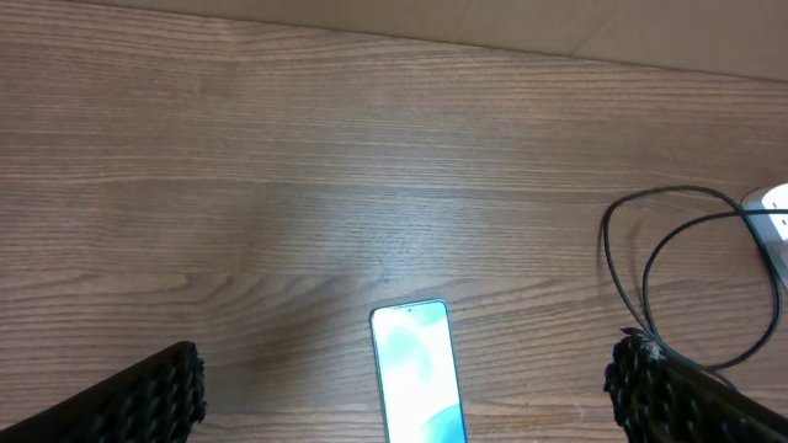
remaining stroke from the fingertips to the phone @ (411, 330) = 23.0 cm
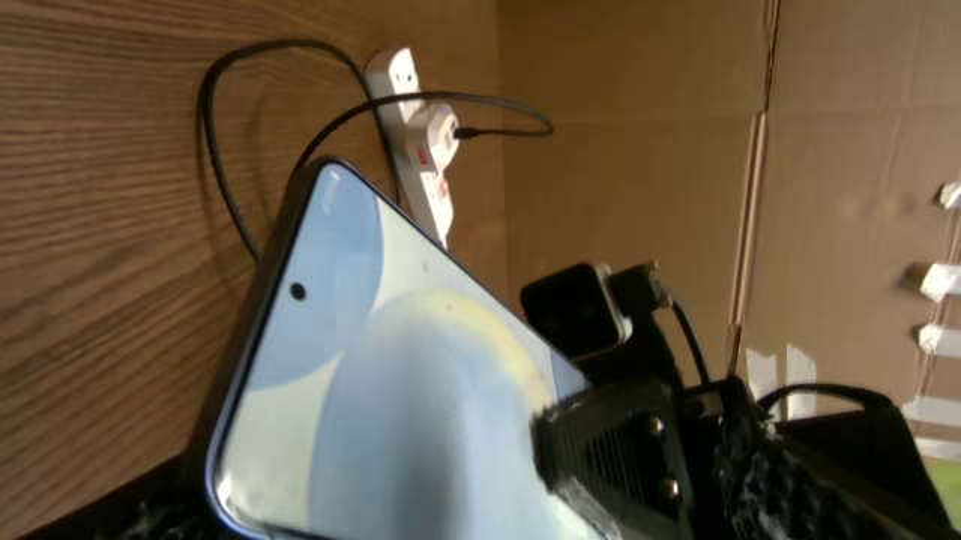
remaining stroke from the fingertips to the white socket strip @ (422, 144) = 39.1 cm
